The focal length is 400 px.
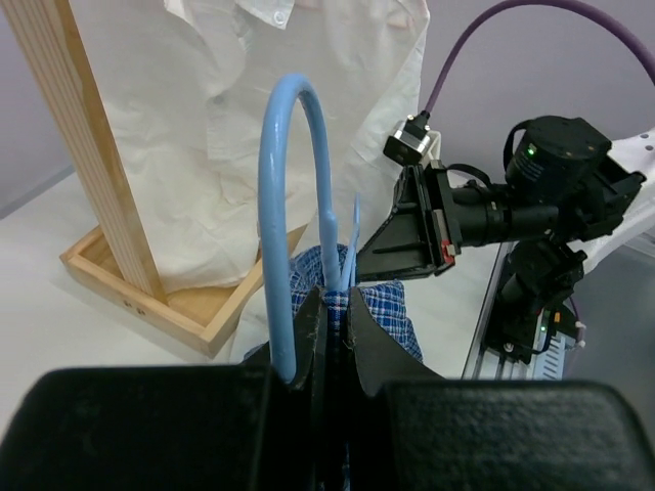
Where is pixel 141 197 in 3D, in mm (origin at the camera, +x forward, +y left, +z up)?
(567, 273, 69)

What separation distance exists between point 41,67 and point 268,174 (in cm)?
31.9

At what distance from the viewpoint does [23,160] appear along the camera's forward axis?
0.619 metres

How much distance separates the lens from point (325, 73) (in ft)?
1.429

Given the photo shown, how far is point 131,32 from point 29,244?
36.0 centimetres

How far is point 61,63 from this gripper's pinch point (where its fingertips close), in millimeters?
270

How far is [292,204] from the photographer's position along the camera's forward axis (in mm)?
595

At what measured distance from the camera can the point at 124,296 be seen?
0.499 metres

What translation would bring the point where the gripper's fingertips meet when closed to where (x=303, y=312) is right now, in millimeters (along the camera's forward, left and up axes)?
(-32, 10, 0)

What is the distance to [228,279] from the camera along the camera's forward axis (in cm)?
54.3

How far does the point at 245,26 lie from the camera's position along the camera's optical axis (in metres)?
0.360

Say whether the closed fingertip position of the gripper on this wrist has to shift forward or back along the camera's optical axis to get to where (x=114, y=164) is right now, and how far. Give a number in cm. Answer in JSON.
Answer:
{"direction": "forward", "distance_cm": 19.5}

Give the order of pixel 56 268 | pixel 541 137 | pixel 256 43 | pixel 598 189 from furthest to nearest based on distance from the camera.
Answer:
pixel 56 268, pixel 256 43, pixel 598 189, pixel 541 137

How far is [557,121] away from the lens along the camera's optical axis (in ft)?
1.087

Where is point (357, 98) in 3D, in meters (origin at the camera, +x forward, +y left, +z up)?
(0.450, -0.028, 0.166)

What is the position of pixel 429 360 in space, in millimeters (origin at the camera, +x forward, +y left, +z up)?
(551, -133, -158)

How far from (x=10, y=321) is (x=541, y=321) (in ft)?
2.417

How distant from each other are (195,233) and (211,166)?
101 mm

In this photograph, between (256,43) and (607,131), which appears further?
(607,131)

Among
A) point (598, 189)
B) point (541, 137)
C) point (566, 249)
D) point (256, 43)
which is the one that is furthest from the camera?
point (566, 249)

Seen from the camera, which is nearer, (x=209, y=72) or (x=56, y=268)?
(x=209, y=72)

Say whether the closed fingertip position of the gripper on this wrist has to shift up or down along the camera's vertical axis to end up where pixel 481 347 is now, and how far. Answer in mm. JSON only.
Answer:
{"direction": "down", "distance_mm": 127}

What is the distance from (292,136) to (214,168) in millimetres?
125

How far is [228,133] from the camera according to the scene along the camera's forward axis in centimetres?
53.0

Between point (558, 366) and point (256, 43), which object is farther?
point (558, 366)

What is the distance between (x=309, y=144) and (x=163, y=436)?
1.754 feet

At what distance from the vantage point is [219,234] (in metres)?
0.561
